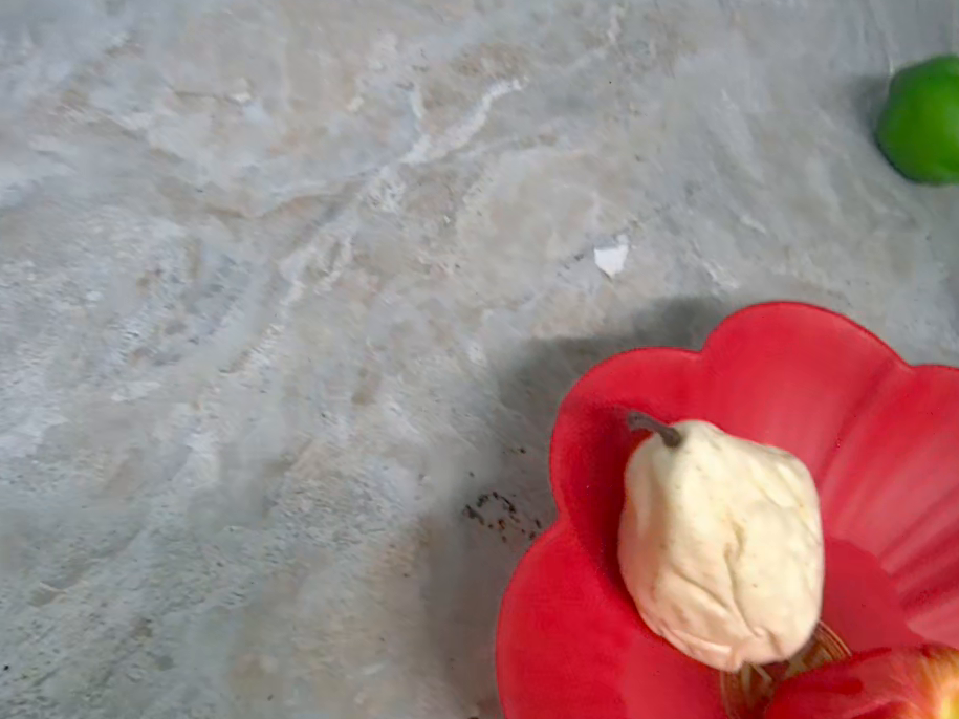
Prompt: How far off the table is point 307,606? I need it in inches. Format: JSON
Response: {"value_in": 0.0}

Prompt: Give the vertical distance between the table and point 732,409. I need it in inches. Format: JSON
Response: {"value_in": 1.2}

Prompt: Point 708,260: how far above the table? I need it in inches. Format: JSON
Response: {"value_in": 0.0}

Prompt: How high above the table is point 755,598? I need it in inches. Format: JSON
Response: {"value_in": 2.3}

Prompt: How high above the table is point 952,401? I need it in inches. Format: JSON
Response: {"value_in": 1.8}

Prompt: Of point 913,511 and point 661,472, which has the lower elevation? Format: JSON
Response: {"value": "point 913,511"}

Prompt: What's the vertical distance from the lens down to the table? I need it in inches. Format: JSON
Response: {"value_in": 9.9}

